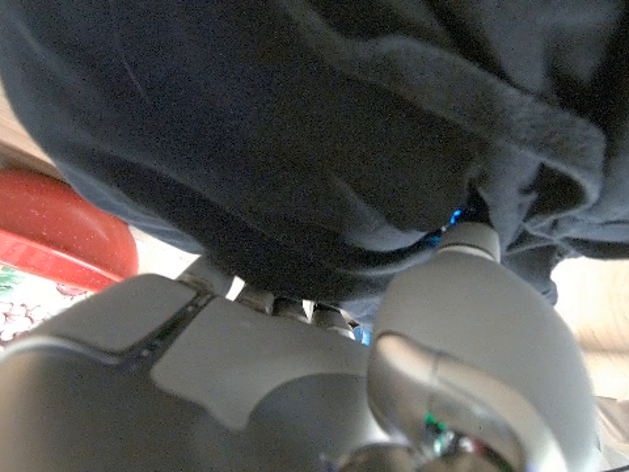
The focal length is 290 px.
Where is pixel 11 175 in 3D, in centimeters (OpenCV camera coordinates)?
(-21.7, -4.0, 23.0)

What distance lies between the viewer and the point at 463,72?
0.061 meters

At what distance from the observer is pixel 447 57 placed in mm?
60

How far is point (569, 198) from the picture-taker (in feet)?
0.239

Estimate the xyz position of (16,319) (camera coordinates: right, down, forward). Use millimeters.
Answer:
(-437, 114, 466)

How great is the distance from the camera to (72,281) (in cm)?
32.2

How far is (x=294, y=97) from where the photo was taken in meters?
0.070

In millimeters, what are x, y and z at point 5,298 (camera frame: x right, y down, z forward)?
(-444, 84, 460)

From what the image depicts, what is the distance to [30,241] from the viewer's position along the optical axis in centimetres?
20.3

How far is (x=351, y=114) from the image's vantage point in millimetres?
70

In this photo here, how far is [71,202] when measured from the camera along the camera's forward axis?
0.778 feet

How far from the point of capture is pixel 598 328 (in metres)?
0.254

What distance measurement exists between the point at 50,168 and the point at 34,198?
0.026 meters
